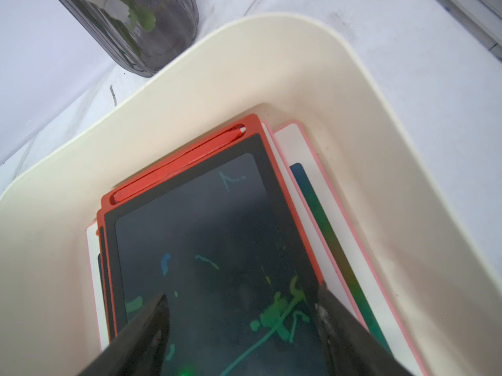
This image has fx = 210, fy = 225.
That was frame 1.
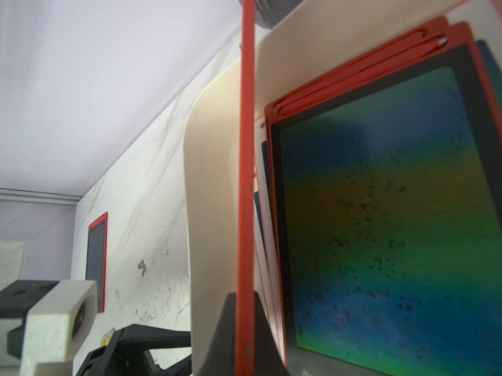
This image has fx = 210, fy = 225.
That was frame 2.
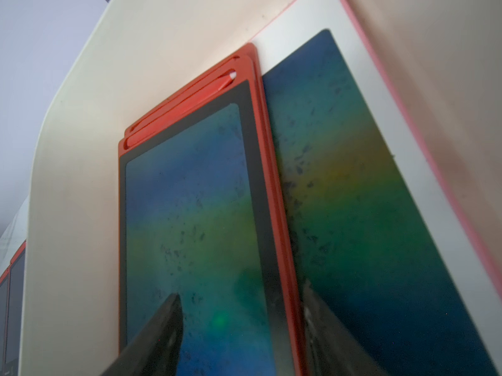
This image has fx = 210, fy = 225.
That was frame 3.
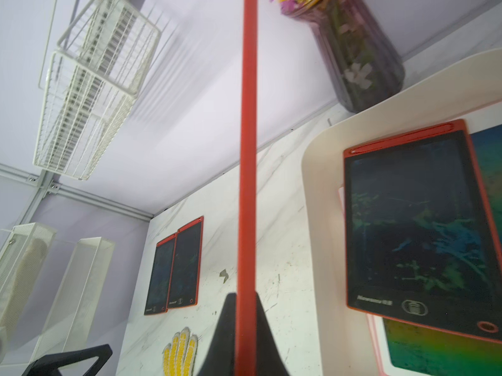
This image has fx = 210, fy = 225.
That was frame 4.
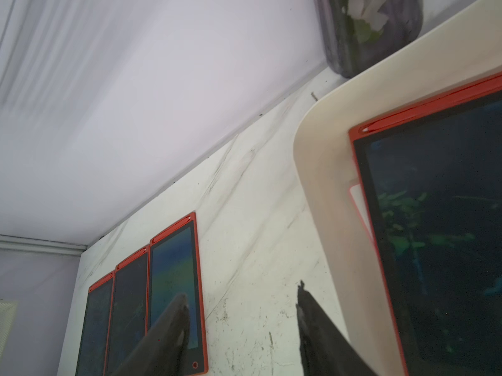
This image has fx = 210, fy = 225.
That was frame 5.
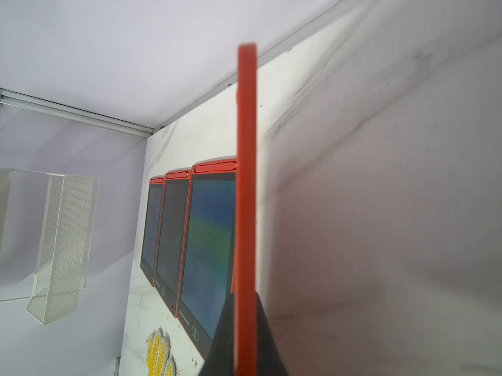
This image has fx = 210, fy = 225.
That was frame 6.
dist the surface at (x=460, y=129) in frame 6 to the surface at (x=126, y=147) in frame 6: 780 mm.
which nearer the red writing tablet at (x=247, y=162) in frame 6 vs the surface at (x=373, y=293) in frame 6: The red writing tablet at (x=247, y=162) in frame 6.
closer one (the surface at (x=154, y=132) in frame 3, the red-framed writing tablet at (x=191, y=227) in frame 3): The red-framed writing tablet at (x=191, y=227) in frame 3.
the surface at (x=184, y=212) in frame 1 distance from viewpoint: 151 mm.
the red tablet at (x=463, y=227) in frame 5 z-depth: 169 mm.
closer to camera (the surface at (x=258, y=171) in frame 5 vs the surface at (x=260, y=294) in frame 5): The surface at (x=260, y=294) in frame 5.
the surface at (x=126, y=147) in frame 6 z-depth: 681 mm.
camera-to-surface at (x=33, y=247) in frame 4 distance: 556 mm.
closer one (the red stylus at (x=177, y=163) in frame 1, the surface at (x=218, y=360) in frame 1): The surface at (x=218, y=360) in frame 1.
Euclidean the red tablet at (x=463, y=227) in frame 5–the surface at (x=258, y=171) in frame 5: 232 mm.
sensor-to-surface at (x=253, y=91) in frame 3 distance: 124 mm.
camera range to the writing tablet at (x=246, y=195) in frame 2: 75 mm.
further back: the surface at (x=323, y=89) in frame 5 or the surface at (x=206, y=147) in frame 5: The surface at (x=206, y=147) in frame 5.
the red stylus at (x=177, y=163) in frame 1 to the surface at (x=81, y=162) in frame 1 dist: 67 mm.
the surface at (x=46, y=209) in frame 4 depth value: 712 mm.
